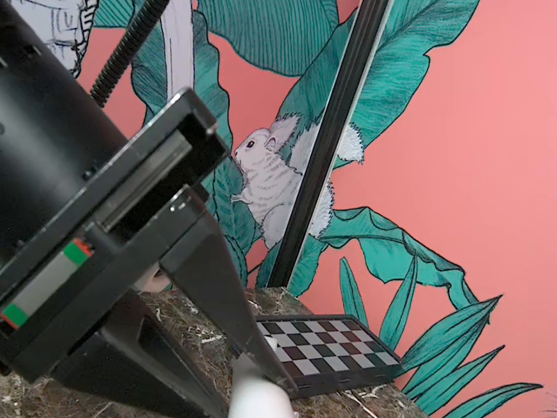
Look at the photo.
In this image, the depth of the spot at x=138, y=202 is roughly 13 centimetres.
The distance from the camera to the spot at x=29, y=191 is 12 centimetres.
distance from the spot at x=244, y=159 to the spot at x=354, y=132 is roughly 20 centimetres
